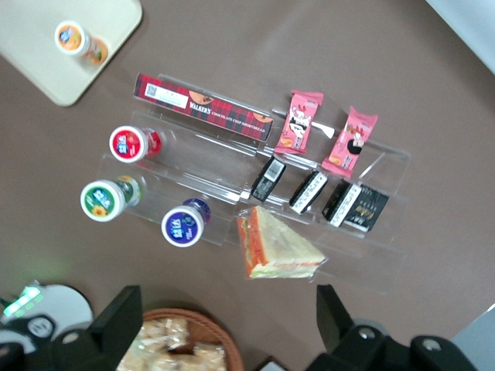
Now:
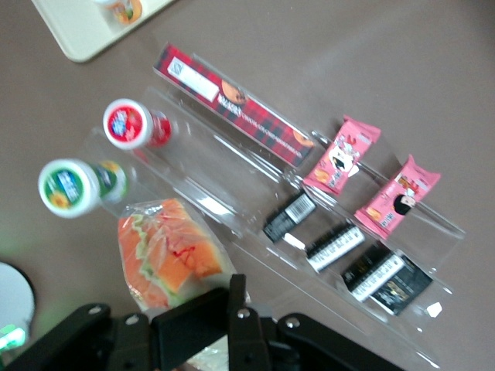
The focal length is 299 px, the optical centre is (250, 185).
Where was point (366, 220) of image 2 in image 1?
[331, 167]
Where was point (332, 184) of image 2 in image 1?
[297, 146]
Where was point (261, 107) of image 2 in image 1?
[224, 102]
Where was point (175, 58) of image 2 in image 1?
[148, 83]
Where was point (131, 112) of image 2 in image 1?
[128, 134]
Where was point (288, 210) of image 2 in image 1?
[266, 175]
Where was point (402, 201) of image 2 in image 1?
[353, 144]
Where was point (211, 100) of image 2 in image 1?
[184, 107]
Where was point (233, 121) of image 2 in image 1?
[206, 119]
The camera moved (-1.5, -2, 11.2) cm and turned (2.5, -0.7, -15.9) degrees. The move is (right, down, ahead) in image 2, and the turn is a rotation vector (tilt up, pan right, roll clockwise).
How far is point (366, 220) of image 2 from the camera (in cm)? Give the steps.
In image 1: (331, 167)
Lens distortion: small
With the camera's turn undone = (331, 167) rotated by (-2.5, 0.7, 15.9) degrees = (335, 203)
Parallax in x = 335 - 366 = -31 px
Pixels from centre = 335 - 250 = 85 px
Depth = (focal length * move right - pixels from centre * move ahead) / parallax = (299 * (-1.5) - 85 * 11.2) / (-31) = (-448.5 - 952) / (-31) = -1400.5 / (-31) = 45.2 cm
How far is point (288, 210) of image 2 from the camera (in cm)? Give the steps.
In image 1: (266, 175)
Lens distortion: small
With the camera's turn undone = (266, 175) rotated by (-2.5, 0.7, 15.9) degrees = (270, 193)
Parallax in x = 270 - 288 = -18 px
Pixels from centre = 270 - 250 = 20 px
Depth = (focal length * move right - pixels from centre * move ahead) / parallax = (299 * (-1.5) - 20 * 11.2) / (-18) = (-448.5 - 224) / (-18) = -672.5 / (-18) = 37.4 cm
